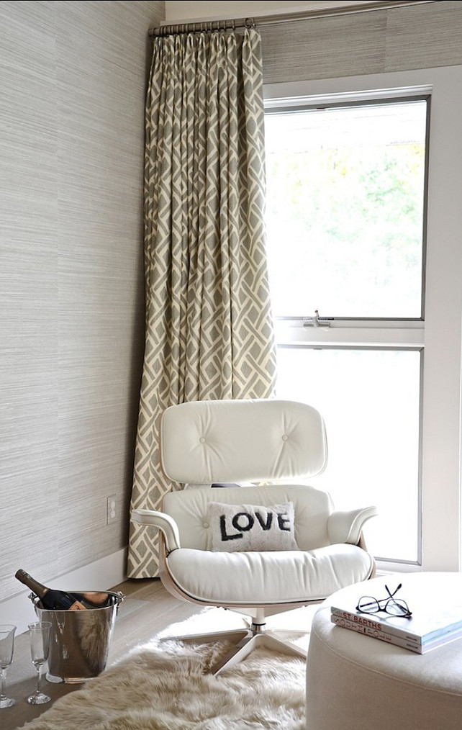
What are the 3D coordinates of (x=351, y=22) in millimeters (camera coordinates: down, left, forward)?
(-1508, -531, 3404)

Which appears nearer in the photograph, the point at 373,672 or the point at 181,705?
the point at 373,672

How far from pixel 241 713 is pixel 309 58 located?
2724 millimetres

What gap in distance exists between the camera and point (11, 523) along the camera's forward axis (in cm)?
280

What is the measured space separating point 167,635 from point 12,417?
0.98m

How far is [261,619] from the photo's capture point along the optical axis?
2727 millimetres

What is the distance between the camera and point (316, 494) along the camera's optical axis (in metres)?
2.90

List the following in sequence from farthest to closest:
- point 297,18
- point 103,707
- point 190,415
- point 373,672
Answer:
point 297,18, point 190,415, point 103,707, point 373,672

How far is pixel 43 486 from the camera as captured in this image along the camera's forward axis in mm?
2988

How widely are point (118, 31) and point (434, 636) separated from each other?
2.84m

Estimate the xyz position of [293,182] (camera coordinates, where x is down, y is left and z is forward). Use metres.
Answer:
(-0.86, -0.30, 3.66)

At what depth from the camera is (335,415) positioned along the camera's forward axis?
363 centimetres

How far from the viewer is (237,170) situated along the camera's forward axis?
11.5 feet

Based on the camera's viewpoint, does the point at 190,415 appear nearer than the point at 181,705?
No

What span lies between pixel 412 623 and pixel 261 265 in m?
1.97

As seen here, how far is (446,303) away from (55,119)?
178 cm

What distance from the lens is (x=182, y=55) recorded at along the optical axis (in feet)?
11.7

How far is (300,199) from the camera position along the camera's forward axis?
3650 millimetres

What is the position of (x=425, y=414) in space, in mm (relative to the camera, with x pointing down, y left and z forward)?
(215, -849, 3367)

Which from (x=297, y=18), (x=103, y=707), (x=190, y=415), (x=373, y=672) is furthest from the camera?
(x=297, y=18)

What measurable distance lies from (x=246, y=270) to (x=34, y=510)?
1420 mm

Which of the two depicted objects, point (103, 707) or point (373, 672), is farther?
point (103, 707)

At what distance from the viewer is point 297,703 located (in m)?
2.26
